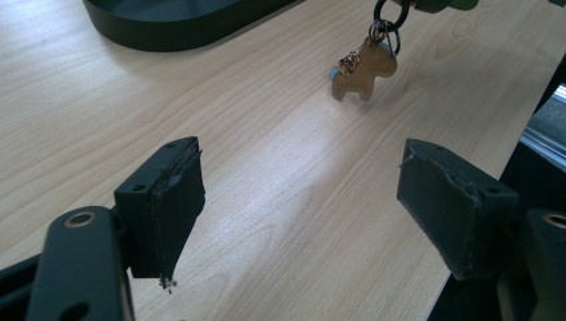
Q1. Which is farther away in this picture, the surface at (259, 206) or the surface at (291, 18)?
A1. The surface at (291, 18)

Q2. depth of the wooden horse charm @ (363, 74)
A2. 22.6cm

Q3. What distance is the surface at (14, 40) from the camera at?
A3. 24.8cm

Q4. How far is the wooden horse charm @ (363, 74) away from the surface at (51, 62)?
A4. 25.7cm

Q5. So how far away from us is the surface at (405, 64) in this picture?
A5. 28.8cm

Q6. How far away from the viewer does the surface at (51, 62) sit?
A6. 23.9cm

